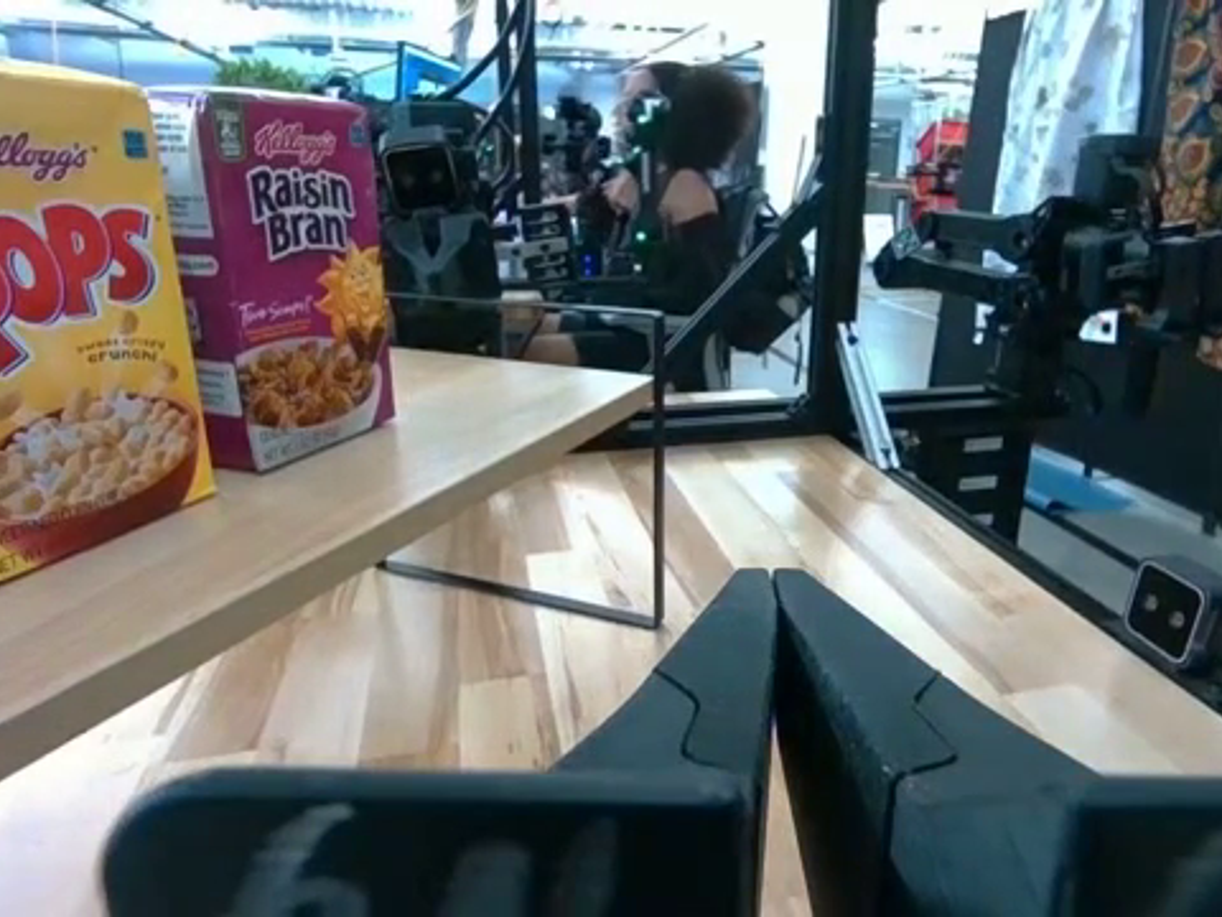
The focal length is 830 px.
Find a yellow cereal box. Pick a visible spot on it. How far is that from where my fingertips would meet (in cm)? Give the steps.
Where the fingertips would meet: at (779, 609), depth ≈ 11.0 cm
Yellow cereal box: at (44, 431), depth ≈ 21.3 cm
Ahead = object depth - fingertip depth = 21.3 - 11.0 = 10.3 cm
Right of the fingertips ≈ -18.2 cm
Down from the fingertips ≈ -2.8 cm
Straight-line distance = sqrt(ahead^2 + right^2 + down^2) = sqrt(10.3^2 + (-18.2)^2 + (-2.8)^2) = 21.1 cm
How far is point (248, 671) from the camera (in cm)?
43.6
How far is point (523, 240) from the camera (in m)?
0.574
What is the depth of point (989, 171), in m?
3.638
